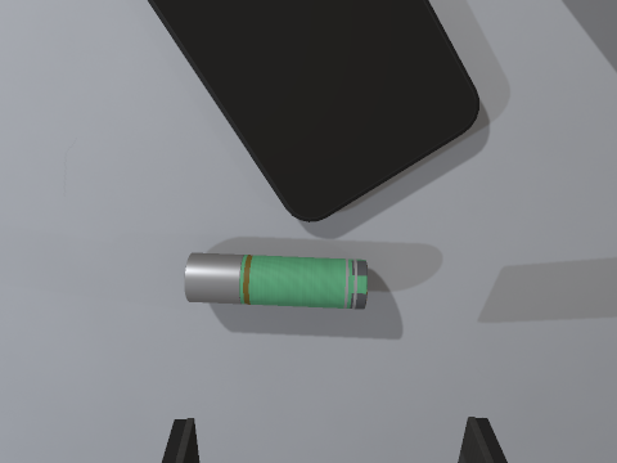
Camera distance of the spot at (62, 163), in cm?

17.7

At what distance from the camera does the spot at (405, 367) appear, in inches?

7.6

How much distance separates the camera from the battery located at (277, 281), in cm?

16.7

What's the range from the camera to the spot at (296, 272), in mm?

168

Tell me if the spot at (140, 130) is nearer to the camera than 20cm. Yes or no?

Yes

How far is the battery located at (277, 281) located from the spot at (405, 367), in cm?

6.9

